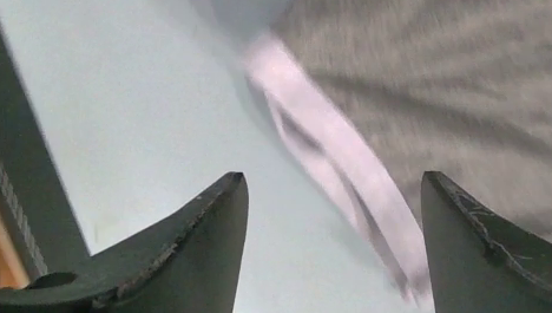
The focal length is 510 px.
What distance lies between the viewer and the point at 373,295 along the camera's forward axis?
0.961 feet

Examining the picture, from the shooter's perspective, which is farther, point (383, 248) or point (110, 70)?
point (383, 248)

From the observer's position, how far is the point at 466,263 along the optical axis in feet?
0.308

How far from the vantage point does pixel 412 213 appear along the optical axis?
26.4cm

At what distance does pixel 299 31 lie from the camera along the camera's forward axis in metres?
0.214

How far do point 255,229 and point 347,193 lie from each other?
0.052 metres

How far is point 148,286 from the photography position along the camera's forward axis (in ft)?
0.254

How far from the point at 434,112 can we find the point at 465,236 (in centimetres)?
16.8

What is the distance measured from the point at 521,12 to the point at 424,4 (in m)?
0.052

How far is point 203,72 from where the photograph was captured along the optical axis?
0.793ft

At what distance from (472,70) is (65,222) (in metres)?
0.211

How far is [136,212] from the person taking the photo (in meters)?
0.266

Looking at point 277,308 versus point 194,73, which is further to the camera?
point 277,308

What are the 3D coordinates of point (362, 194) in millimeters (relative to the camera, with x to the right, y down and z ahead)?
(46, 20, 264)

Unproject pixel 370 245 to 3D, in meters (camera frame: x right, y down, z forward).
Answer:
(0.053, 0.049, 0.281)

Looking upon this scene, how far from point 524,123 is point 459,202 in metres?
0.174

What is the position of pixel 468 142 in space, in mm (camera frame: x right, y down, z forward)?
(102, -7, 258)

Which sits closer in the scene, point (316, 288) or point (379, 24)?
point (379, 24)

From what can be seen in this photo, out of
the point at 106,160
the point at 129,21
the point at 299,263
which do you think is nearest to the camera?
the point at 129,21

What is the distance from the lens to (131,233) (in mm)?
270

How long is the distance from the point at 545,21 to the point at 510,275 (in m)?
0.212

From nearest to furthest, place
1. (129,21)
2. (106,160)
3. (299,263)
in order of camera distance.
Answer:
(129,21) → (106,160) → (299,263)

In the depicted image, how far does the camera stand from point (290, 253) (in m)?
0.280
